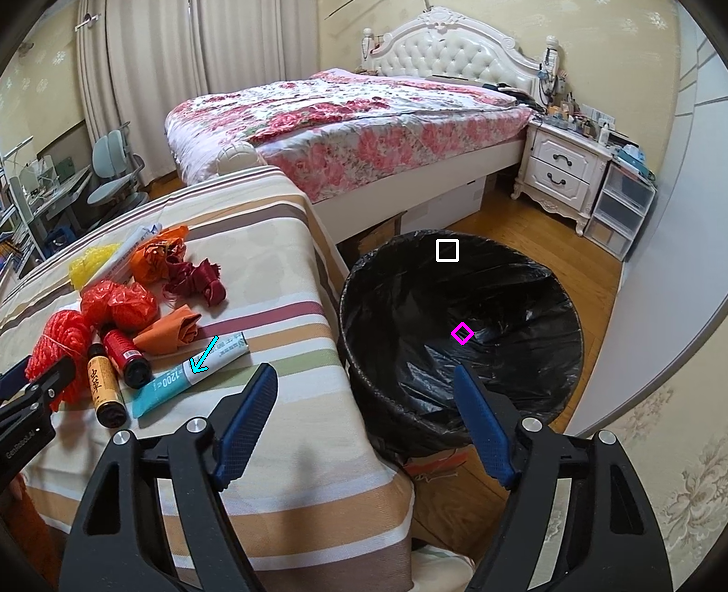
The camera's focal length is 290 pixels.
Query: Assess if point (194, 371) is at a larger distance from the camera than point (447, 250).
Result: no
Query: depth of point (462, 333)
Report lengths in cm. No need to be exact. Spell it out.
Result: forty centimetres
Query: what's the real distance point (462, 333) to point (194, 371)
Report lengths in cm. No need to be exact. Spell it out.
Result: thirty-six centimetres
